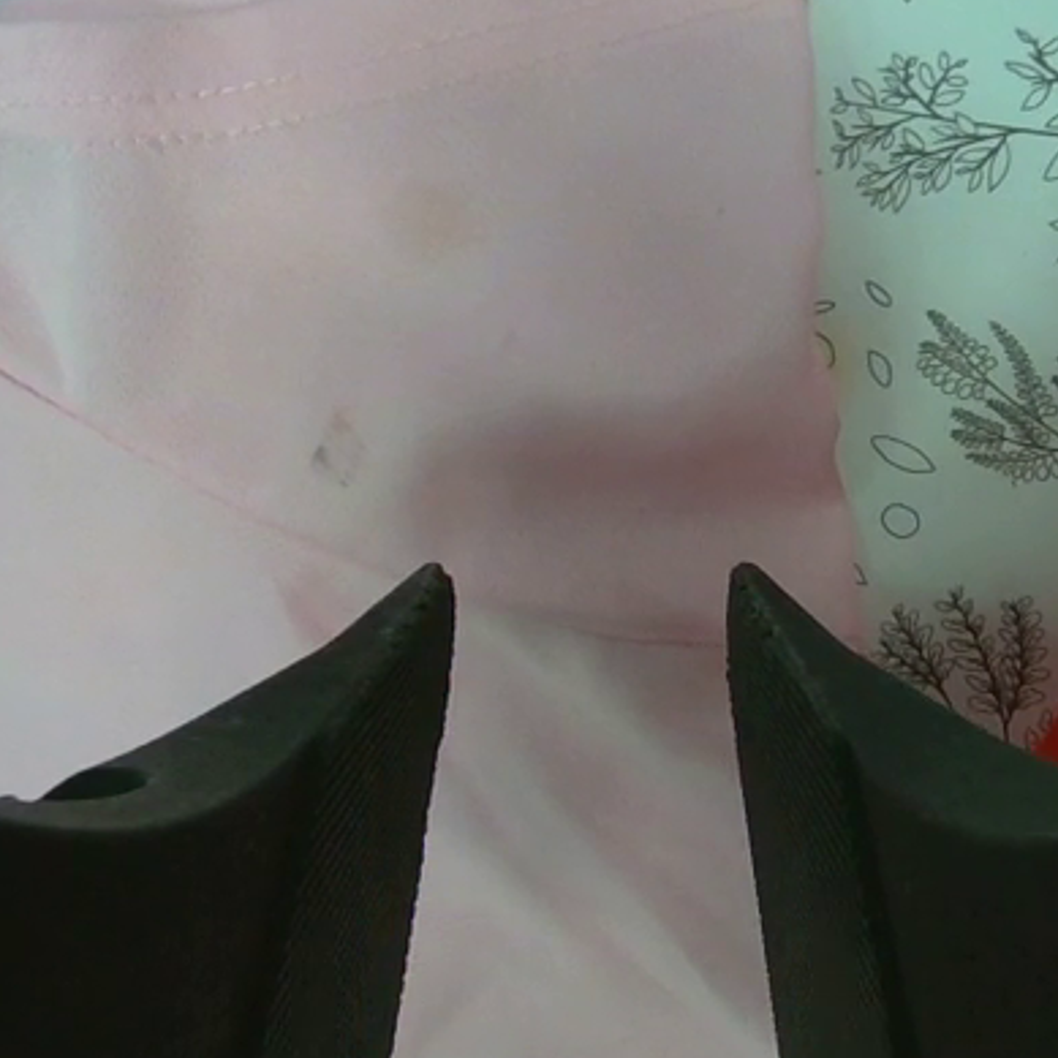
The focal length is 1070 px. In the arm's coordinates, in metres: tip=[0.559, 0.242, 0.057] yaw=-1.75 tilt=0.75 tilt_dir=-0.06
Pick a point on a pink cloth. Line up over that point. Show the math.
Pink cloth: pixel (303, 289)
Spot straight below the gripper: (612, 535)
Gap right in the picture ≈ -0.054 m
Gap up in the picture ≈ 0.042 m
Picture right, in the arm's axes = (cos(yaw), sin(yaw)) = (cos(-1.75), sin(-1.75)) = (-0.178, -0.984)
Picture up, in the arm's axes = (-sin(yaw), cos(yaw)) = (0.984, -0.178)
Move = gap right · picture right + gap up · picture up = -0.054 · (-0.178, -0.984) + 0.042 · (0.984, -0.178) = (0.051, 0.046) m
Goal = tip + move = (0.559, 0.242) + (0.051, 0.046) = (0.610, 0.288) m
Length of the move = √(0.051² + 0.046²) = 0.069 m
Lined up already (within 0.02 m)? 0.069 ≥ 0.02, so no
